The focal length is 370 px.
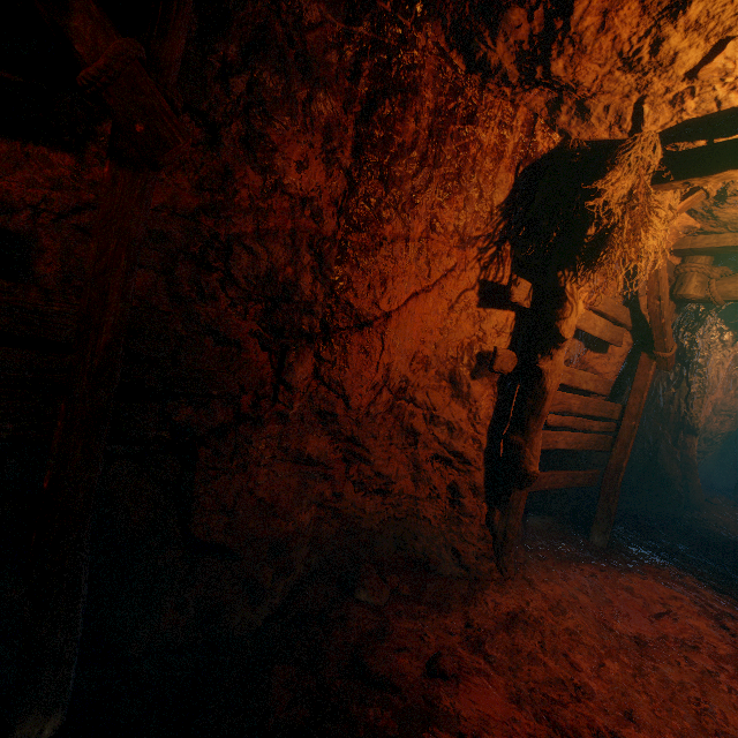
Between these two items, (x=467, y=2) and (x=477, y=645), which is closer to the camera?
(x=467, y=2)

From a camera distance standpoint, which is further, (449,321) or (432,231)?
(449,321)

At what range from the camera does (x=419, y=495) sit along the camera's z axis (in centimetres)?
384

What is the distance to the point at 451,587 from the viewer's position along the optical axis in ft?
11.7

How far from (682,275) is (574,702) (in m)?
5.09

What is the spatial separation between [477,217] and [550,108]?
105 centimetres

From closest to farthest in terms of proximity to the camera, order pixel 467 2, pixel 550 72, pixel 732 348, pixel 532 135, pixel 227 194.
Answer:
pixel 227 194 < pixel 467 2 < pixel 550 72 < pixel 532 135 < pixel 732 348

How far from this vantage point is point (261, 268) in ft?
8.15

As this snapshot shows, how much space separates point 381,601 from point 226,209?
3.23 metres

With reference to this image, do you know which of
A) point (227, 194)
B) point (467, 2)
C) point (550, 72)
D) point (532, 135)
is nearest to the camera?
point (227, 194)

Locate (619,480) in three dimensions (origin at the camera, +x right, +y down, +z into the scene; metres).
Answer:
(3.59, 1.59, 5.29)

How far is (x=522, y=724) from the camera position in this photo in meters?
2.21

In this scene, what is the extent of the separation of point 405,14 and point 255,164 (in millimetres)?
1549

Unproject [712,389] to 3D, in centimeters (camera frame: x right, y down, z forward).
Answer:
(818, 48, 880)

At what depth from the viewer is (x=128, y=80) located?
1383mm

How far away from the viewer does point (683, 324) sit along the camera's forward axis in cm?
684

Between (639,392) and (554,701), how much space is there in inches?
167

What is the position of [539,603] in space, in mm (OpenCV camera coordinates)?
(1615, 2228, 3504)

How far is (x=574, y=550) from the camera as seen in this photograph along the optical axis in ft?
16.5

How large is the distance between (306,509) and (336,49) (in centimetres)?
343

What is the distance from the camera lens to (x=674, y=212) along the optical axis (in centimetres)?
349

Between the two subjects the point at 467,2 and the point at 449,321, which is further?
the point at 449,321

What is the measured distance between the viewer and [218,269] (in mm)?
2303
